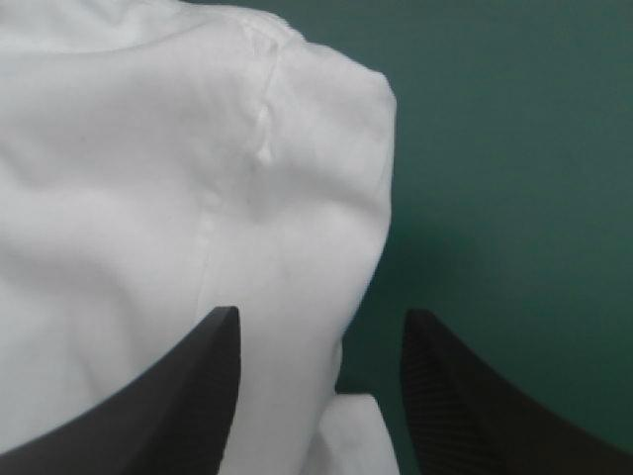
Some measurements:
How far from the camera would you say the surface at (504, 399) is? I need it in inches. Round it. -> 3 inches.
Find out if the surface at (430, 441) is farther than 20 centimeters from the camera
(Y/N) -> N.
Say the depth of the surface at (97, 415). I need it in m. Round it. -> 0.07 meters.
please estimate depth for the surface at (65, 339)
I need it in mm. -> 168 millimeters.
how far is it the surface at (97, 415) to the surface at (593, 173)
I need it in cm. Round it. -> 16 centimeters.
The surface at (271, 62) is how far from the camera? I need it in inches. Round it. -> 6 inches.
